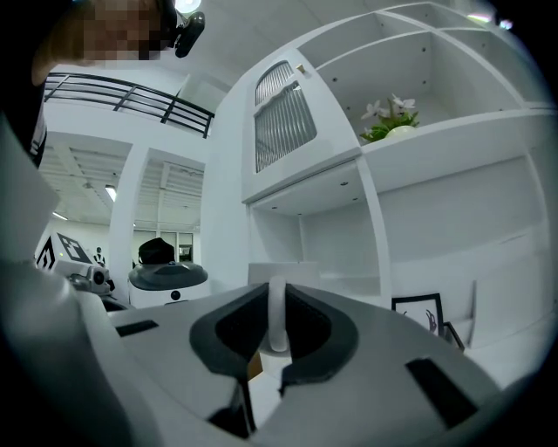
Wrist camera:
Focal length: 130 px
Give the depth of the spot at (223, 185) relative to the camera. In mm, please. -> 1097 millimeters.
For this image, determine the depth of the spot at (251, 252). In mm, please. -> 327 millimeters.
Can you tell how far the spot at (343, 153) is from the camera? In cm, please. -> 18.4 centimeters.
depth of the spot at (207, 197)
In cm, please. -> 140.0 centimeters.
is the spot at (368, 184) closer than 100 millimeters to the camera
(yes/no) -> No.
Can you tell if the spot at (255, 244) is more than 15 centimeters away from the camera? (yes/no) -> Yes.
